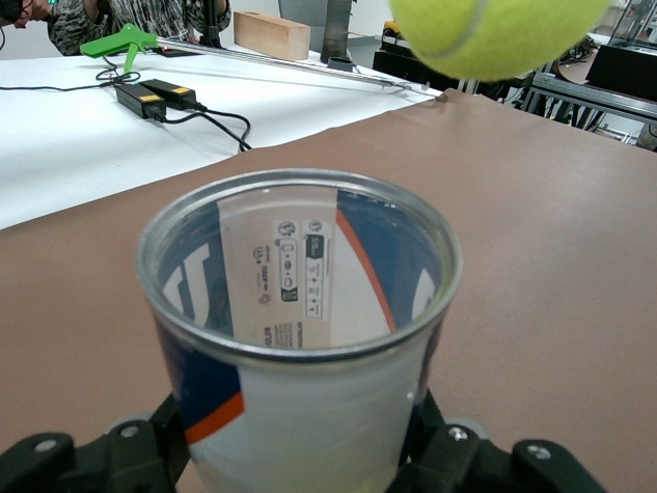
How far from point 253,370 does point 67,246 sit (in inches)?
15.61

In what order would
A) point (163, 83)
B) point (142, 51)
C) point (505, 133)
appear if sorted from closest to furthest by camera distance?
point (163, 83)
point (505, 133)
point (142, 51)

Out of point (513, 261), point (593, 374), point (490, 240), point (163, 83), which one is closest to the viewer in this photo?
point (593, 374)

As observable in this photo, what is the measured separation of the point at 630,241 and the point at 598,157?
1.133ft

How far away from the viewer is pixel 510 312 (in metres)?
0.393

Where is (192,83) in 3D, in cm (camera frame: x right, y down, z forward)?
(-30.1, -36.1, 89.3)

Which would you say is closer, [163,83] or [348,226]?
[348,226]

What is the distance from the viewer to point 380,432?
0.104m

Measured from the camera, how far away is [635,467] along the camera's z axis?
276mm

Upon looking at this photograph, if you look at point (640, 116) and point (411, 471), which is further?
point (640, 116)

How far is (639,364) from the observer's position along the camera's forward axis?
0.357m

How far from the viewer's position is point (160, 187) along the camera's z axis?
1.676ft

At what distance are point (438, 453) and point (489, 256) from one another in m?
0.403

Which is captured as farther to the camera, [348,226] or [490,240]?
[490,240]

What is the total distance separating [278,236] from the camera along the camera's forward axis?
0.511ft

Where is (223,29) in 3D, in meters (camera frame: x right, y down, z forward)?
(-0.332, -0.688, 1.277)

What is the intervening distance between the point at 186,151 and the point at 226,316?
1.718ft

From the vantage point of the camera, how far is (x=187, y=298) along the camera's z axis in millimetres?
135

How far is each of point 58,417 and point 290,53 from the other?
1.144 meters

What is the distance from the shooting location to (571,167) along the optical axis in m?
0.742

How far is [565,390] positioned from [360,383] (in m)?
0.311

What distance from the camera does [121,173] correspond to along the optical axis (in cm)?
54.0

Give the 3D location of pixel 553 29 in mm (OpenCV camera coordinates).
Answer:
(81, -78, 145)
